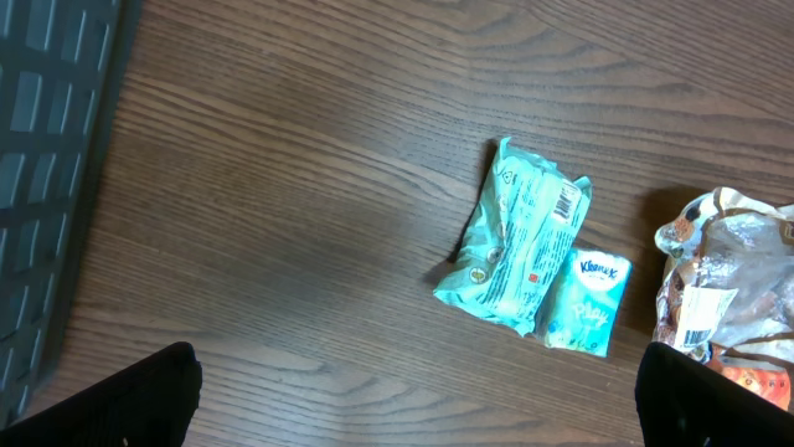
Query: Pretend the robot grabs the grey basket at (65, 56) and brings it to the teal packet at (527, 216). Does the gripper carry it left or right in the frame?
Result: right
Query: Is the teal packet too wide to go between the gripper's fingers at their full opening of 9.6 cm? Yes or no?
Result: no
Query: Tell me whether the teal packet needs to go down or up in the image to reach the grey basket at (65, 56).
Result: up
